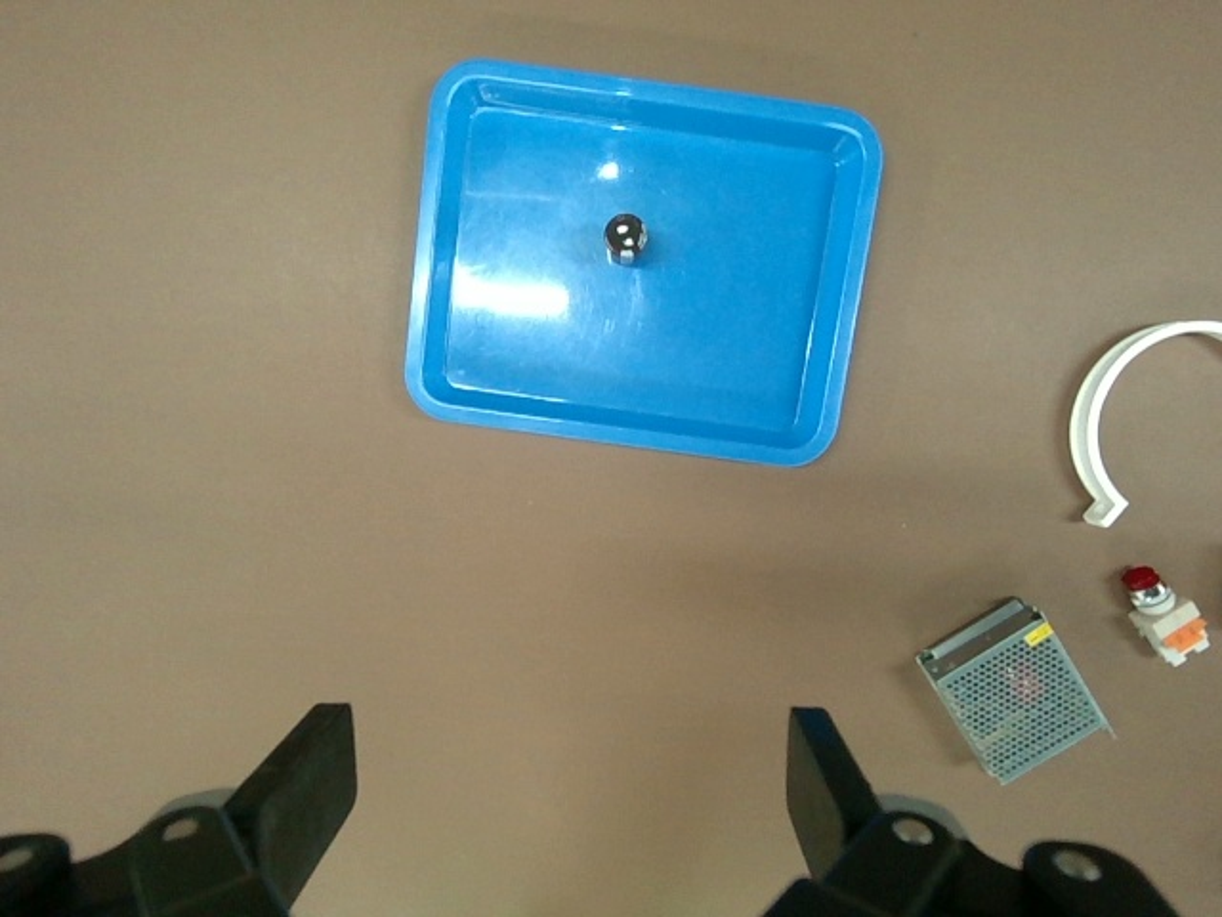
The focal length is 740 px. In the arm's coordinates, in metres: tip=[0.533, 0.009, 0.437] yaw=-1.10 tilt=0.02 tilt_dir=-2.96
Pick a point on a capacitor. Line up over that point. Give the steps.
Capacitor: at (625, 237)
Spot straight below the gripper: (608, 484)
Offset right in the image ≈ 0.017 m
Offset up in the image ≈ 0.184 m
Image right, in the arm's axes = (cos(yaw), sin(yaw)) = (cos(-1.10), sin(-1.10)) = (0.454, -0.891)
Image up, in the arm's axes = (-sin(yaw), cos(yaw)) = (0.891, 0.454)
Move = offset right * image right + offset up * image up = 0.017 * (0.454, -0.891) + 0.184 * (0.891, 0.454) = (0.172, 0.068) m
Target = tip + move = (0.533, 0.009) + (0.172, 0.068) = (0.705, 0.077) m
Distance to move = sqrt(0.172^2 + 0.068^2) = 0.185 m
Lined up before moving (within 0.02 m)? 0.185 >= 0.02, so no
